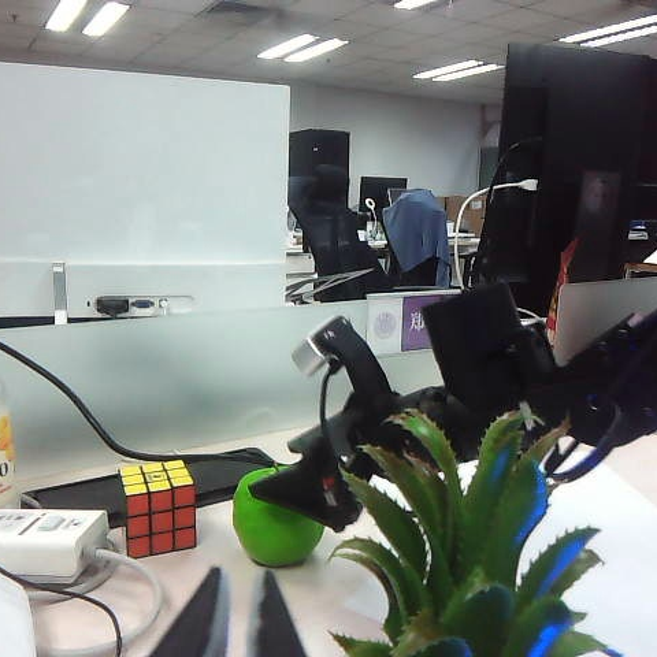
If you cropped inward from the left edge of this photo, which would be cut off first, the power strip or the coloured cube near x=160, y=492? Answer: The power strip
Is there more horizontal room between the coloured cube near x=160, y=492 and the right edge of the photo than between it and the left edge? Answer: Yes
